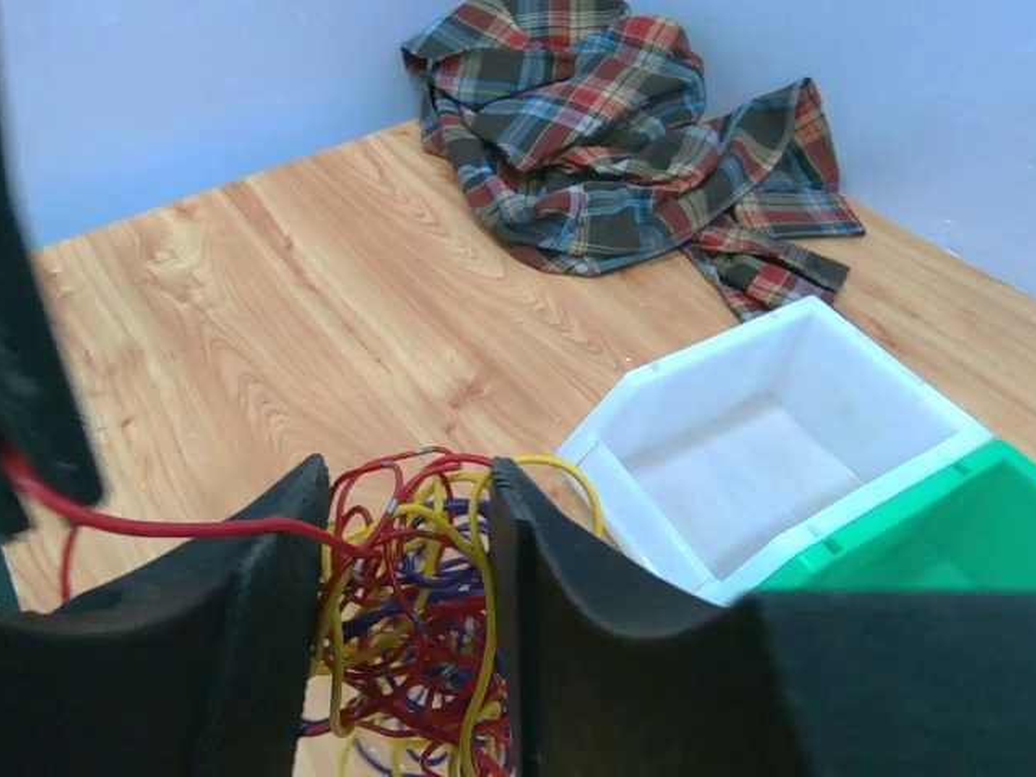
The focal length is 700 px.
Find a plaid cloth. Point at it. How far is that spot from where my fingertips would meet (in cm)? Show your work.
Where the fingertips would meet: pixel (410, 476), depth ≈ 14.9 cm
Plaid cloth: pixel (609, 178), depth ≈ 58.3 cm
Forward = object depth − fingertip depth = 58.3 − 14.9 = 43.4 cm
Right of the fingertips ≈ 14.9 cm
Down from the fingertips ≈ -19.3 cm
Distance = √(forward² + right² + down²) = √(43.4² + 14.9² + (-19.3)²) = 49.8 cm
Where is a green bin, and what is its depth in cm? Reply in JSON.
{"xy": [986, 530], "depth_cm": 35.6}
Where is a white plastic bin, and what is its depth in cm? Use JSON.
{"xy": [747, 441], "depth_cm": 43.9}
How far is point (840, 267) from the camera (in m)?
0.542
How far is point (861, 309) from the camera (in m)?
0.523
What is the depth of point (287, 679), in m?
0.103
